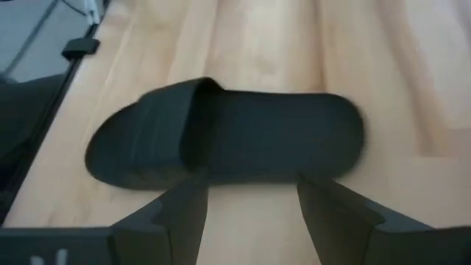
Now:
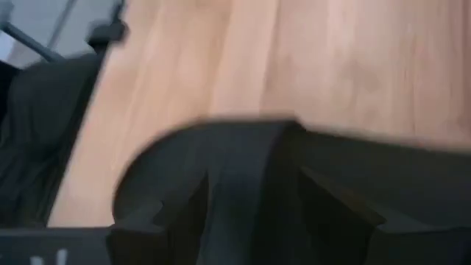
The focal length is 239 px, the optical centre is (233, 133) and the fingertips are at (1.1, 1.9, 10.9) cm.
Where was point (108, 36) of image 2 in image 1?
[83, 48]
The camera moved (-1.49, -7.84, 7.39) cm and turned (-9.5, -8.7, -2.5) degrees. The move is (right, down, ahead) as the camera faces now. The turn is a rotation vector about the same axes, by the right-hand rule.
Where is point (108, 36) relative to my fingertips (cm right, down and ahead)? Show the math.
Match in image 1: (83, 48)
Lens distortion: small
With the camera's turn undone = (83, 48) rotated by (9.5, 8.7, 2.5) degrees = (125, 3)
Disparity in y = 3 - 36 = -33 px
Pixels from centre = 3 - 133 = -130 px
Depth = (focal length × move down - pixels from centre × move ahead) / disparity = (239 × (-7.84) - (-130) × 7.39) / (-33) = (-1873.76 - (-960.7)) / (-33) = -913.06 / (-33) = 27.7 cm
Right of the camera ≈ -14.7 cm
Down from the camera ≈ -11.4 cm
Offset = (right, down, depth) - fingertips = (-14.7, -11.4, 27.7) - (1.1, 1.9, 10.9) = (-15.8, -13.3, 16.8) cm
Between the fingers? no
